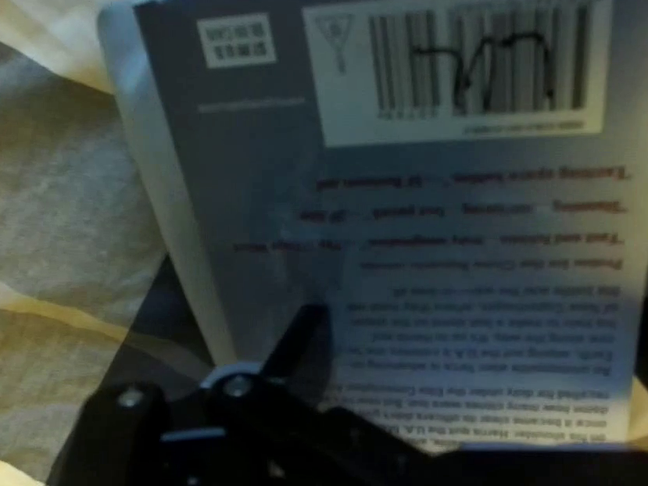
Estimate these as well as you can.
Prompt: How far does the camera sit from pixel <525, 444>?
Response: Around 15.0 cm.

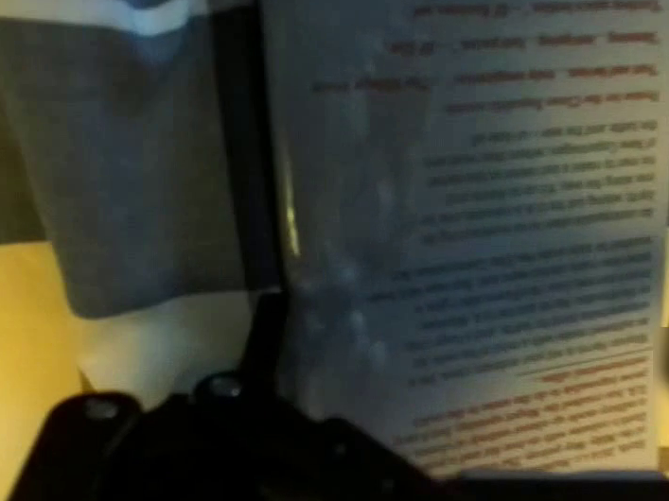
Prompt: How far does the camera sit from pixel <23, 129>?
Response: Around 14.0 cm.

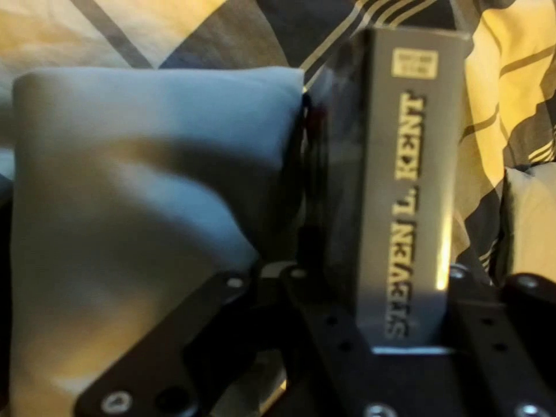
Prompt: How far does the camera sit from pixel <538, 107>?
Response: Around 50.6 cm.

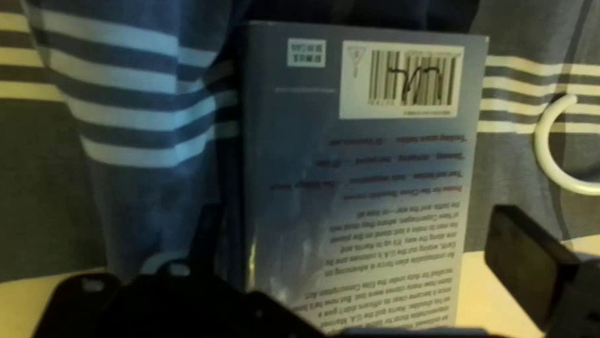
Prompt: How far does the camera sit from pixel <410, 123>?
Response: Around 20.2 cm.

